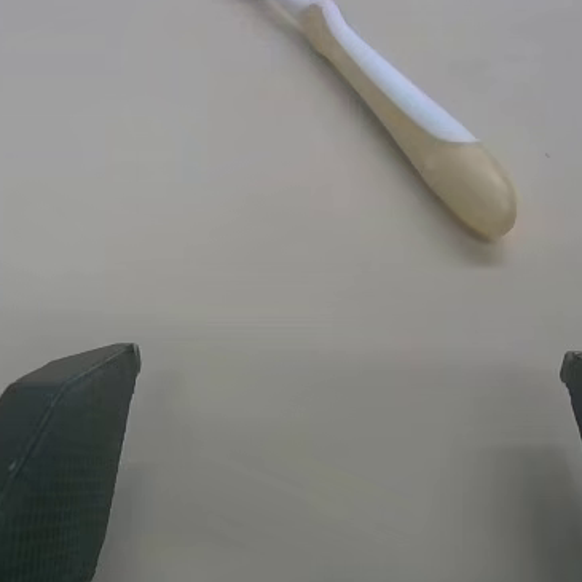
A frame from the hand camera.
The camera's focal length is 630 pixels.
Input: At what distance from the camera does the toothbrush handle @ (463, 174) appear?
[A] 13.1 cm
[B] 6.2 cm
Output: A
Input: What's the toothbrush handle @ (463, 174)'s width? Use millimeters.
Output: 12 mm
